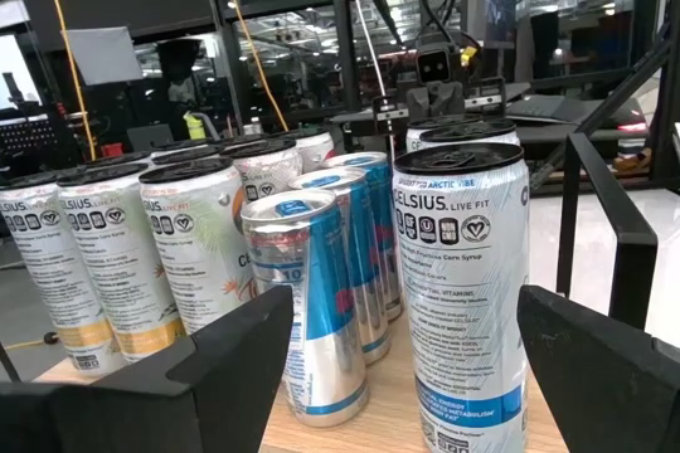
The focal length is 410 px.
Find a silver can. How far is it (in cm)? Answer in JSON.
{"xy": [292, 219], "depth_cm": 20.2}
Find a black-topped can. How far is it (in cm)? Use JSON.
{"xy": [460, 183], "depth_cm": 15.2}
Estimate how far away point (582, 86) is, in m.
3.331
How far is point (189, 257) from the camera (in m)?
0.235
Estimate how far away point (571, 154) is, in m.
0.318
